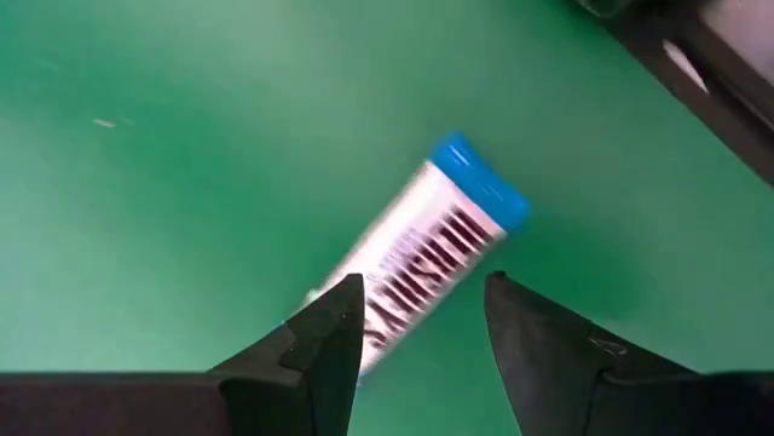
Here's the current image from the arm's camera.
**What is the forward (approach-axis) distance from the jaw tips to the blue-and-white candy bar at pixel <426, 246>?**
0.5 inches.

